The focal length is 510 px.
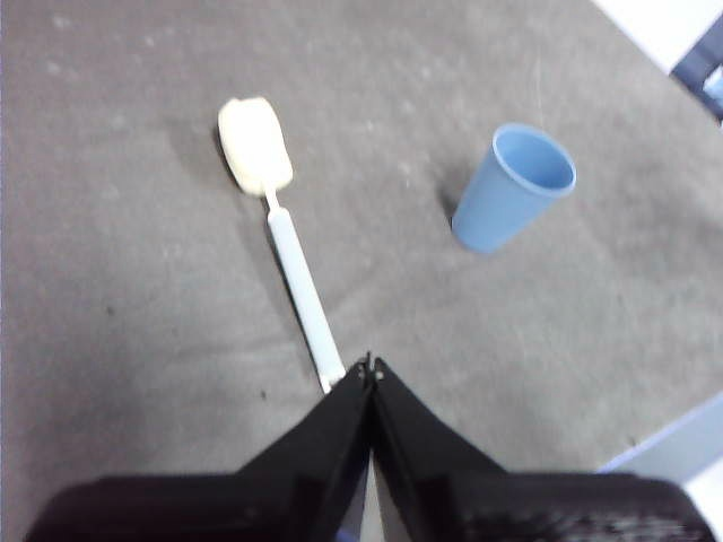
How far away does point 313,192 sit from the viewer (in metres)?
0.487

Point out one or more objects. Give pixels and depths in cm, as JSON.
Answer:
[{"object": "brush", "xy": [294, 264], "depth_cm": 41.1}, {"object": "cup", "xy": [513, 188], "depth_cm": 42.8}]

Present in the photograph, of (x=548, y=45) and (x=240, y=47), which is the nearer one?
(x=240, y=47)

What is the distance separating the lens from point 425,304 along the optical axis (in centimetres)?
45.5

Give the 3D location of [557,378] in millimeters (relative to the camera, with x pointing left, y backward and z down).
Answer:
(-166, -455, 95)

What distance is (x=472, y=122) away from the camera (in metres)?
0.638

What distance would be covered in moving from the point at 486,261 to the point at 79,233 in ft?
1.164

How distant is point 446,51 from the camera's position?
28.21 inches

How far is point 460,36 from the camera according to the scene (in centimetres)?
75.3

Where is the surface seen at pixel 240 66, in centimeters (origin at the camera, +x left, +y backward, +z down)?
(13.9, -55.3, -22.1)

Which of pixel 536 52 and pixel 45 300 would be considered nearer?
pixel 45 300

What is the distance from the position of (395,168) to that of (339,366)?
0.806 ft

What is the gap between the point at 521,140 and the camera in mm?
463

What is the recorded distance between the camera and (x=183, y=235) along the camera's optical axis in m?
0.413

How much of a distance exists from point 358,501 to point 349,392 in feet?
0.078

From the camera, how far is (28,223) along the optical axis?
375 mm

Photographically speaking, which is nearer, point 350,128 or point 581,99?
point 350,128

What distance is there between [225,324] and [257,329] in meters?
0.023
